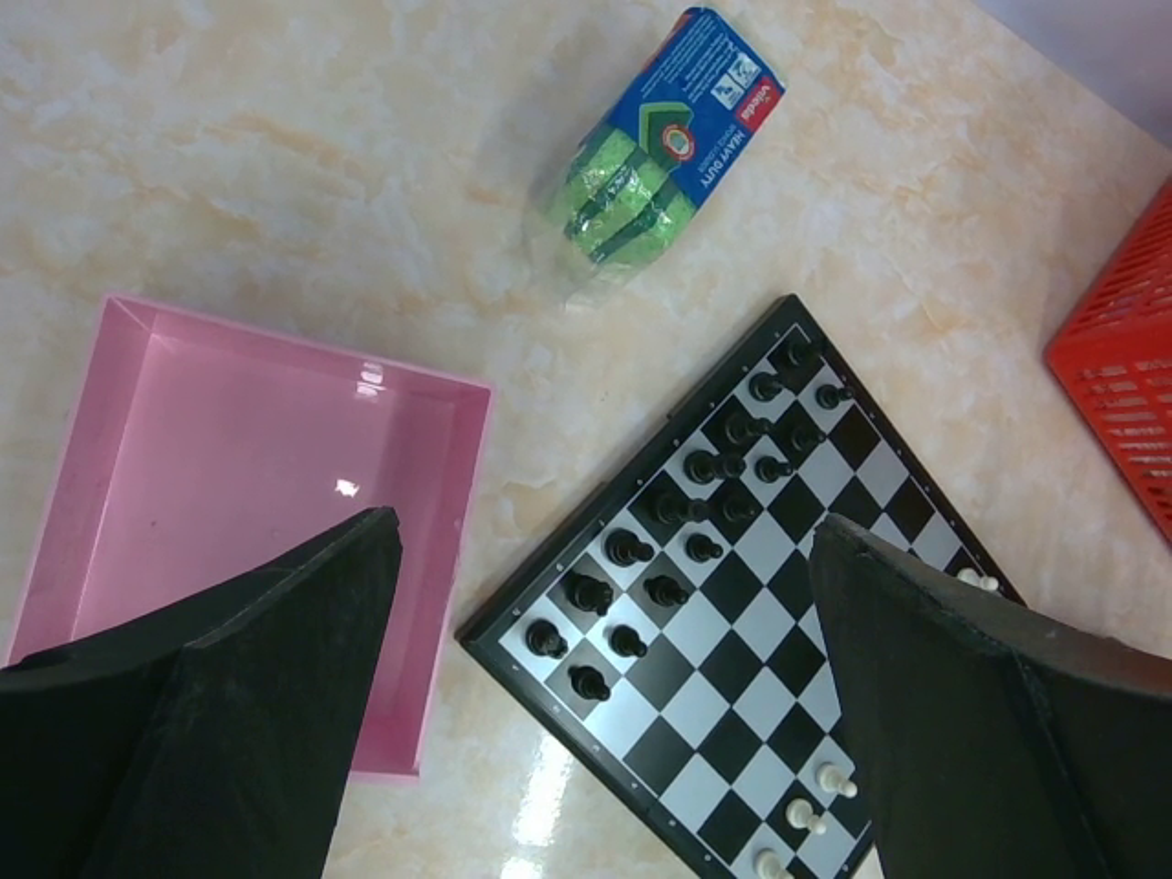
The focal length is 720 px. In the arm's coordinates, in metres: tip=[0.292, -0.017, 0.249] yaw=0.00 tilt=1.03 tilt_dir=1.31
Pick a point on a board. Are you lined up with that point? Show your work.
Board: at (715, 731)
Going straight down, the gripper lands at: (446, 525)
Offset right in the image ≈ 0.161 m
Offset up in the image ≈ -0.117 m
Image right, in the arm's axes = (cos(yaw), sin(yaw)) = (cos(0.00), sin(0.00)) = (1.000, 0.000)
Image up, in the arm's axes = (-sin(yaw), cos(yaw)) = (0.000, 1.000)
Move = offset right * image right + offset up * image up = 0.161 * (1.000, 0.000) + (-0.117) * (0.000, 1.000) = (0.161, -0.117) m
Goal = tip + move = (0.292, -0.017) + (0.161, -0.117) = (0.453, -0.134) m
Length of the move = sqrt(0.161^2 + (-0.117)^2) = 0.199 m
Lined up (within 0.02 m)? 0.199 >= 0.02, so no
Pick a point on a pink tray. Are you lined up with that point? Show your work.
Pink tray: at (226, 440)
Going straight down, the gripper lands at: (446, 525)
Offset right in the image ≈ -0.092 m
Offset up in the image ≈ 0.038 m
Image right, in the arm's axes = (cos(yaw), sin(yaw)) = (cos(0.00), sin(0.00)) = (1.000, 0.000)
Image up, in the arm's axes = (-sin(yaw), cos(yaw)) = (0.000, 1.000)
Move = offset right * image right + offset up * image up = -0.092 * (1.000, 0.000) + 0.038 * (0.000, 1.000) = (-0.092, 0.038) m
Goal = tip + move = (0.292, -0.017) + (-0.092, 0.038) = (0.200, 0.021) m
Length of the move = sqrt((-0.092)^2 + 0.038^2) = 0.100 m
Lined up (within 0.02 m)? 0.100 >= 0.02, so no
